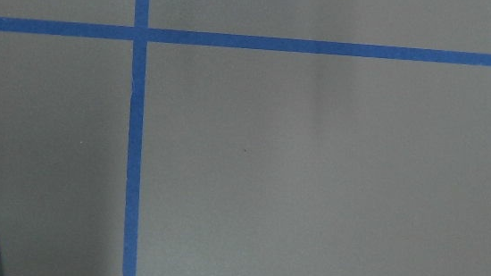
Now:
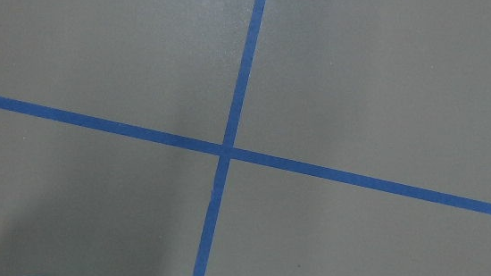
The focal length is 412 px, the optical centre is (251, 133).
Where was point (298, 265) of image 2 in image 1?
[244, 150]
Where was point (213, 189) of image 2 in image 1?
[133, 80]
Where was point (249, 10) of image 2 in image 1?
out of view
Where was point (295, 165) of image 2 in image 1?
[224, 39]
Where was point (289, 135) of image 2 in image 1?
[213, 4]
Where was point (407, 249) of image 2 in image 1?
[363, 115]
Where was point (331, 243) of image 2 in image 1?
[278, 120]
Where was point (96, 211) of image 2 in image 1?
[0, 124]
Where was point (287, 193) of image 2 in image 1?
[221, 72]
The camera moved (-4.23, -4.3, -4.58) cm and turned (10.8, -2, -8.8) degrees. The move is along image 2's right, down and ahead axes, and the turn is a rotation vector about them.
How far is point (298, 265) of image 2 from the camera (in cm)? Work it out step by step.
Same point in image 1: (244, 150)
Lens distortion: small
Corrected for the turn = (244, 150) rotated by (-10.8, 2, 8.8) degrees = (250, 229)
Disparity in x = 250 − 298 = -48 px
Pixels from centre = 250 − 251 = -1 px
Depth = (focal length × move right − pixels from centre × move ahead) ÷ disparity = (412 × (-4.23) − (-1) × (-4.58)) ÷ (-48) = (-1742.76 − 4.58) ÷ (-48) = -1747.34 ÷ (-48) = 36.4 cm
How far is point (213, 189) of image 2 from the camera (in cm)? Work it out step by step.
Same point in image 1: (133, 80)
Lens distortion: small
Corrected for the turn = (133, 80) rotated by (-10.8, 2, 8.8) degrees = (153, 142)
Disparity in x = 153 − 213 = -60 px
Pixels from centre = 153 − 251 = -98 px
Depth = (focal length × move right − pixels from centre × move ahead) ÷ disparity = (412 × (-4.23) − (-98) × (-4.58)) ÷ (-60) = (-1742.76 − 448.84) ÷ (-60) = -2191.6 ÷ (-60) = 36.5 cm
